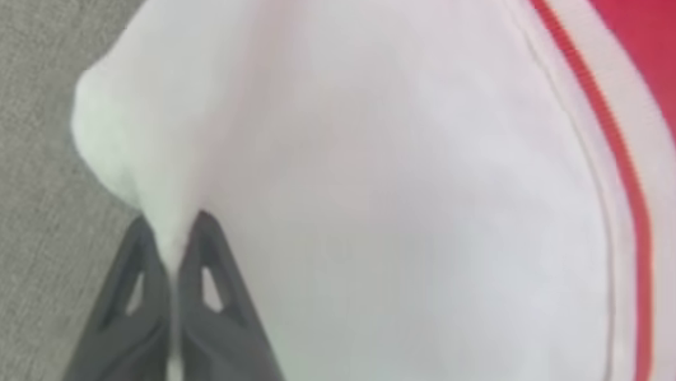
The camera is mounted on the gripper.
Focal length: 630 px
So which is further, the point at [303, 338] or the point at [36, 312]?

It would be the point at [36, 312].

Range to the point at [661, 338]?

The camera is 14.6 cm from the point at [661, 338].

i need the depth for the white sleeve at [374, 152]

Looks like 13.8 cm.

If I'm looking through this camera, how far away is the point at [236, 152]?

It's roughly 12.2 cm from the lens.

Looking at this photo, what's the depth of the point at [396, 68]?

Estimated at 13.8 cm.

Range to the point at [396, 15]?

The point at [396, 15] sits about 13.7 cm away.

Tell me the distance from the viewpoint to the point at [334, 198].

Looks like 13.4 cm.

